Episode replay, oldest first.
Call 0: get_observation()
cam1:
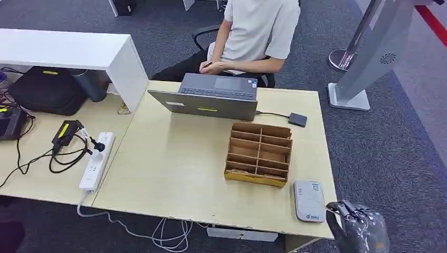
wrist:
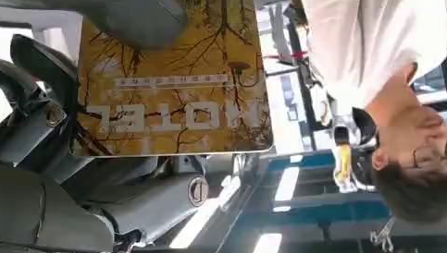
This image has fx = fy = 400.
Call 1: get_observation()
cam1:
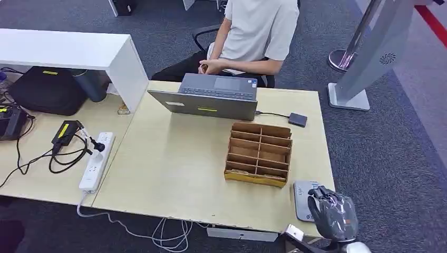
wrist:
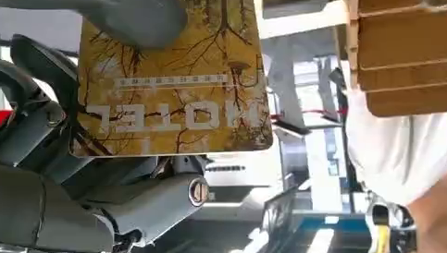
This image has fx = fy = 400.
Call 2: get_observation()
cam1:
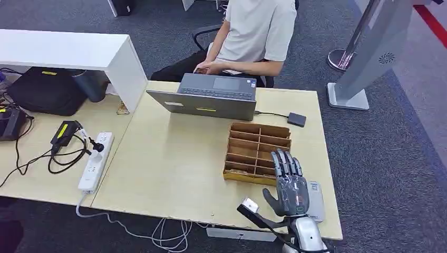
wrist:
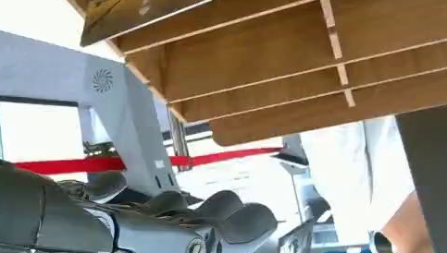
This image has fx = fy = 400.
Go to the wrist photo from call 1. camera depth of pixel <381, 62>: 24.4 cm.
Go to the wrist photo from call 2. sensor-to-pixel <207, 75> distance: 23.7 cm.
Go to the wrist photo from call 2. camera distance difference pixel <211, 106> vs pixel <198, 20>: 6.9 cm.
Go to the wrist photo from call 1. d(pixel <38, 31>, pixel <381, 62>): 323.1 cm.
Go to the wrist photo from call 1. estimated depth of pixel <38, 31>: 298.0 cm.
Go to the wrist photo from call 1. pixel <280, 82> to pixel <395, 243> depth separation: 167.4 cm.
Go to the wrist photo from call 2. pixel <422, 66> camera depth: 22.9 cm.
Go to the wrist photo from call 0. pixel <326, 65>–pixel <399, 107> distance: 20.8 cm.
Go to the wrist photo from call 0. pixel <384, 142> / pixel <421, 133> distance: 8.8 cm.
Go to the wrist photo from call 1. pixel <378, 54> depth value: 24.4 cm.
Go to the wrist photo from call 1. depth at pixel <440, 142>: 85.2 cm.
